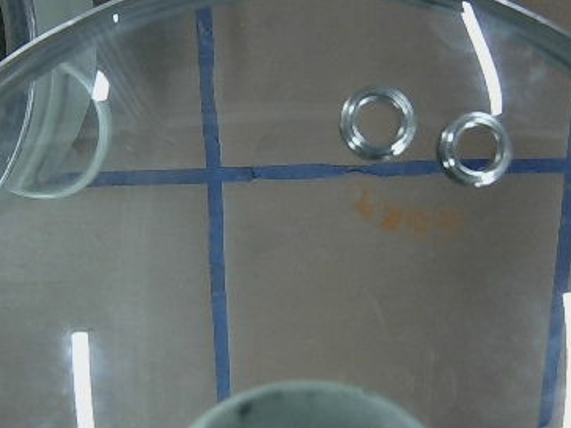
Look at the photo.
1. What is the depth value of the surface at (10, 424) (cm)? Roughly is fine.
46
2. How far away from the viewer does the surface at (27, 249) sit (cm)? Roughly is fine.
49
3. Please report the distance between the lens and the surface at (375, 312). Answer in cm. Roughly is fine.
52
4. Depth to the surface at (383, 350), please. Answer in cm. Roughly is fine.
52
